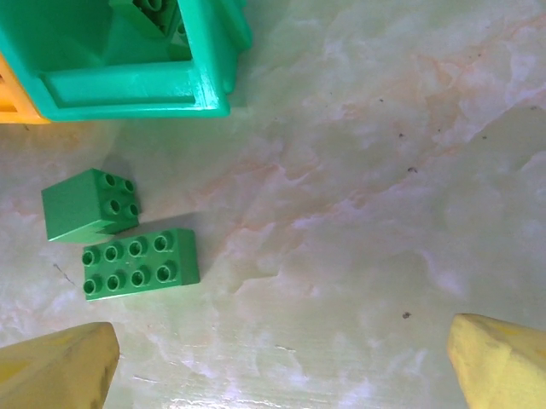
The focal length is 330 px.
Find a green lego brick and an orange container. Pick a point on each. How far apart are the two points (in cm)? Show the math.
Green lego brick: at (158, 260), depth ~ 17.9 cm
Orange container: at (18, 110), depth ~ 20.1 cm
Difference across the image ~ 12.9 cm
Depth difference = 20.1 - 17.9 = 2.2 cm
Total distance = sqrt(difference across the image**2 + depth difference**2) = sqrt(12.9**2 + 2.2**2) = 13.1 cm
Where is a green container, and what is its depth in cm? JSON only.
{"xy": [97, 59], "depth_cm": 22.5}
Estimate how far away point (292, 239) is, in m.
0.181
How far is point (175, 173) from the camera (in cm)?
20.7
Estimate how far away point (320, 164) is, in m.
0.182
